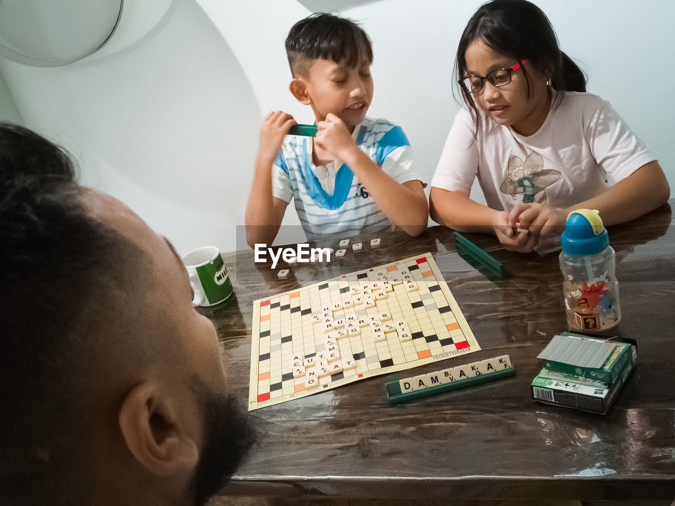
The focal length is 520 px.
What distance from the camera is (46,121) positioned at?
4.83ft

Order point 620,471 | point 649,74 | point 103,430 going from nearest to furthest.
point 103,430, point 620,471, point 649,74

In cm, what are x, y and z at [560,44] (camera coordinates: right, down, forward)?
(49, -46, 114)

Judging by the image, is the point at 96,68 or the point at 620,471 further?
the point at 96,68

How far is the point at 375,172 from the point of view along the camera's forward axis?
130 centimetres

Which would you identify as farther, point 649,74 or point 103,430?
point 649,74

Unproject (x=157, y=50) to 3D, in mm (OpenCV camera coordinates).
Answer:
(-461, -518, 1339)

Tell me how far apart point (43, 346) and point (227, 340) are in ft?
2.09

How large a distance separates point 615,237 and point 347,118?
0.67m

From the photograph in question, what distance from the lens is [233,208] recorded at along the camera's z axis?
1.44 metres

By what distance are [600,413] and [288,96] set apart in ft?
3.31

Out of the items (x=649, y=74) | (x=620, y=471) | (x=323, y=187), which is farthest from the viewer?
(x=323, y=187)

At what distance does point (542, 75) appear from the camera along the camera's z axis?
1.16 metres

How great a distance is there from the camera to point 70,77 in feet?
4.64

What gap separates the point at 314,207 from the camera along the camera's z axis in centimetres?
140

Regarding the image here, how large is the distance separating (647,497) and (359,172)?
3.06ft

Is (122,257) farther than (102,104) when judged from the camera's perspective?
No

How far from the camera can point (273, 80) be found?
4.30ft

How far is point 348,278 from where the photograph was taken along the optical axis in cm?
107

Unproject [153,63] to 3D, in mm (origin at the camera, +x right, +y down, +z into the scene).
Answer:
(-476, -490, 1353)

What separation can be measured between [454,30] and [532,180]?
406 mm

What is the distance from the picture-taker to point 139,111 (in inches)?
55.2

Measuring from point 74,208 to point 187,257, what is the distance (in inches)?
30.0
